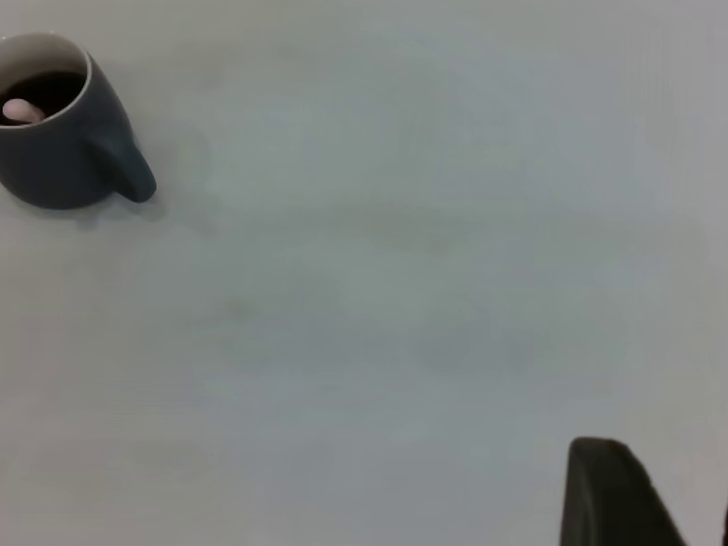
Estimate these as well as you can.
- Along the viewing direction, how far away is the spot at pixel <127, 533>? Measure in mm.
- around 457 millimetres
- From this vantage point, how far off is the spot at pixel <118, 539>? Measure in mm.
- around 455 millimetres
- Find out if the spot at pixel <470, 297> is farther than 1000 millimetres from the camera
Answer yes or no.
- no
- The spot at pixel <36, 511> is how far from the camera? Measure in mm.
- around 463 millimetres
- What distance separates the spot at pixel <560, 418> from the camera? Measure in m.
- around 0.492 metres
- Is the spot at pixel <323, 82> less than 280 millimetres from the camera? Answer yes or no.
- no
